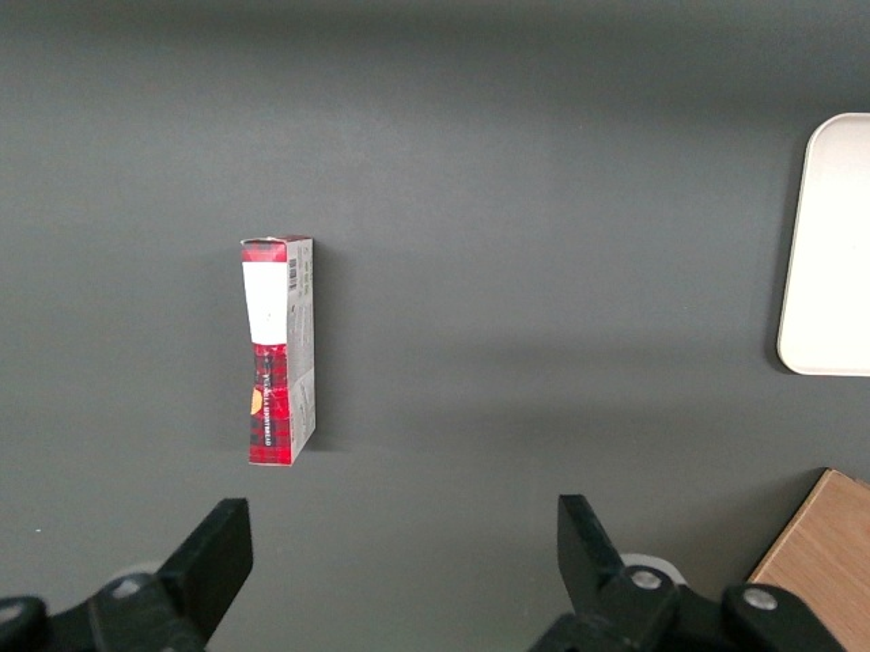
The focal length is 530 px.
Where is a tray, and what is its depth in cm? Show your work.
Pixel: (831, 245)
Edges: (823, 124), (823, 375)
Span in pixels = 375 - 124 = 251 px
Physical span ≈ 25.3 cm
Depth = focal length × physical span / span in pixels = 530 × 25.3 / 251 = 53.4 cm
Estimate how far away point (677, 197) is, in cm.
52.0
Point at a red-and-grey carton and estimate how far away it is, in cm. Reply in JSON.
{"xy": [279, 349], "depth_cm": 44.7}
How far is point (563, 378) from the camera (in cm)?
55.2
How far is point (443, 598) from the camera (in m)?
0.60
